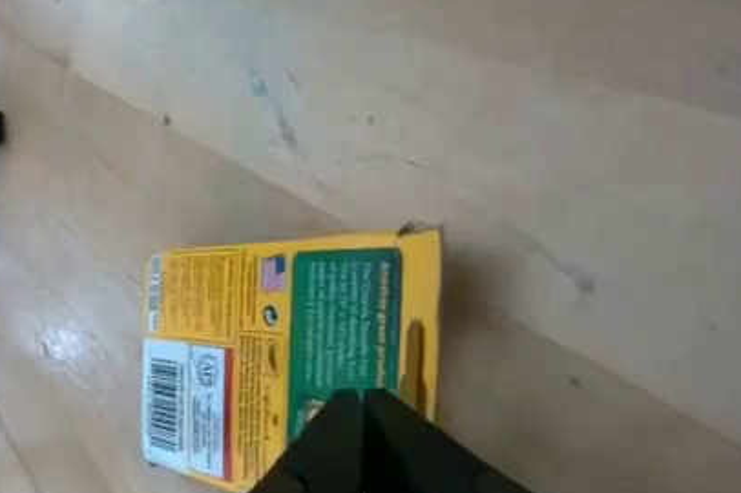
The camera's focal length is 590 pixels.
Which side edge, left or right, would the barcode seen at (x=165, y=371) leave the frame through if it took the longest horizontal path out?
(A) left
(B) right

B

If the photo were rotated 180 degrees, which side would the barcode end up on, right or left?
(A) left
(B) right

B

